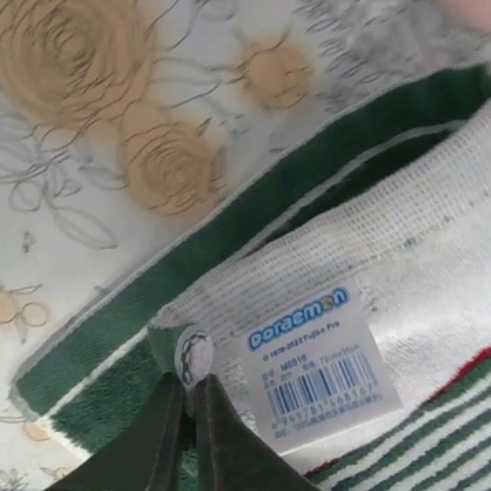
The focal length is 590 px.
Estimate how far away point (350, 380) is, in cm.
15.4
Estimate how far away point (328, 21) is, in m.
0.161
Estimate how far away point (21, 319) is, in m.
0.184
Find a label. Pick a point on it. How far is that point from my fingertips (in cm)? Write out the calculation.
Where the fingertips would meet: pixel (188, 387), depth: about 14.9 cm
Label: pixel (311, 362), depth: about 15.7 cm
Ahead = object depth - fingertip depth = 15.7 - 14.9 = 0.8 cm
Right of the fingertips: about 3.2 cm
Down from the fingertips: about -0.5 cm
Distance = sqrt(ahead^2 + right^2 + down^2) = sqrt(0.8^2 + 3.2^2 + (-0.5)^2) = 3.3 cm
